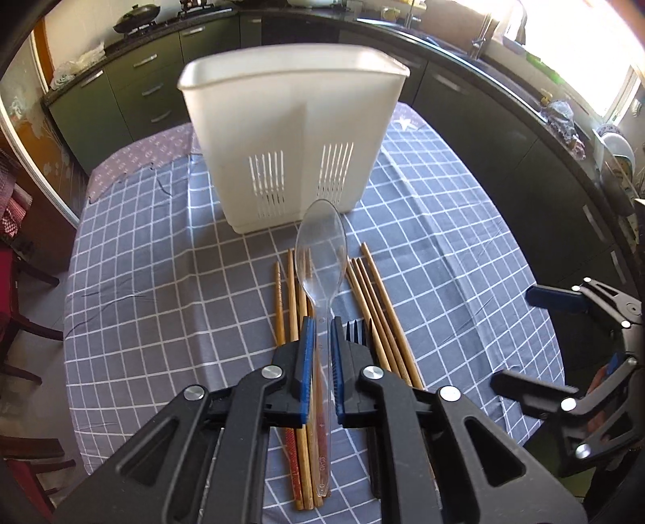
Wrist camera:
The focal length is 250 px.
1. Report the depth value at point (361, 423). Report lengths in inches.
It's about 2.6 in away.
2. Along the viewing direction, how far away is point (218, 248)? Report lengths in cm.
Around 22.8 cm.
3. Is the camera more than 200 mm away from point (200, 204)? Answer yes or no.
yes
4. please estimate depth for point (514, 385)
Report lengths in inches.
Approximately 3.4 in.
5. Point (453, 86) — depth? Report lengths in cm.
The depth is 52.3 cm.
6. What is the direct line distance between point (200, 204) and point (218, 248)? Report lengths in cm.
6.5 cm or so.
